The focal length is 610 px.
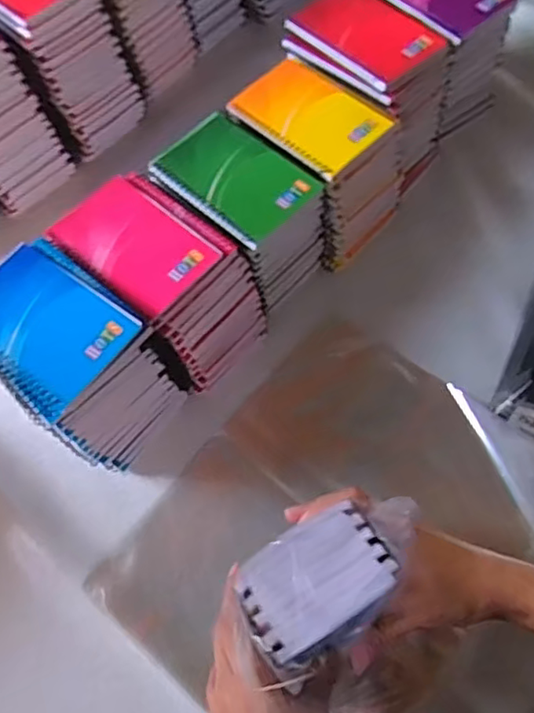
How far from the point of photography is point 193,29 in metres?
0.734

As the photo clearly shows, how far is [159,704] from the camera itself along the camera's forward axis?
0.453 metres

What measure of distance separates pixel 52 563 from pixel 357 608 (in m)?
0.273

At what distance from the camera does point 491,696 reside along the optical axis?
1.425 feet

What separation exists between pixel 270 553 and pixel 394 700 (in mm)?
176

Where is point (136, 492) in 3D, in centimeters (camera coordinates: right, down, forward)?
(-11.2, 11.6, 52.1)

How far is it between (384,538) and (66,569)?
27.5 cm

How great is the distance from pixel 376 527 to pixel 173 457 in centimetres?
22.0

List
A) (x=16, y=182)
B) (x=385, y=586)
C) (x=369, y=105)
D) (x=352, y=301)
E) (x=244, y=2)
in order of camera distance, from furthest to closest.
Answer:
(x=244, y=2) > (x=16, y=182) > (x=352, y=301) > (x=369, y=105) > (x=385, y=586)

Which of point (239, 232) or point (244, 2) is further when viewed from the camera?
point (244, 2)

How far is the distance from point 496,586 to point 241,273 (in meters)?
0.295

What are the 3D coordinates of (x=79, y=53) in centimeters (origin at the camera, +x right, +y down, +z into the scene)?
(-19.1, -30.9, 62.0)

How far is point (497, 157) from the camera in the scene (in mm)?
672

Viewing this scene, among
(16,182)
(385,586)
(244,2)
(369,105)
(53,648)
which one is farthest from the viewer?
(244,2)

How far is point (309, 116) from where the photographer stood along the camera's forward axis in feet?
1.748

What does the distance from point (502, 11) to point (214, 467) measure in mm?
503

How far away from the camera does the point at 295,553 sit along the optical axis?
363 mm

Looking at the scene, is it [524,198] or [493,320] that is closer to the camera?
[493,320]

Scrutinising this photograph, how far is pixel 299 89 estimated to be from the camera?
55.1 centimetres

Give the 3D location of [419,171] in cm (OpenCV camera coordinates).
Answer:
(16.3, -19.6, 64.3)

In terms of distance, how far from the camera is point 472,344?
0.570 m

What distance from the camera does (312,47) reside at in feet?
1.846

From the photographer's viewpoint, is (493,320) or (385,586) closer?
(385,586)
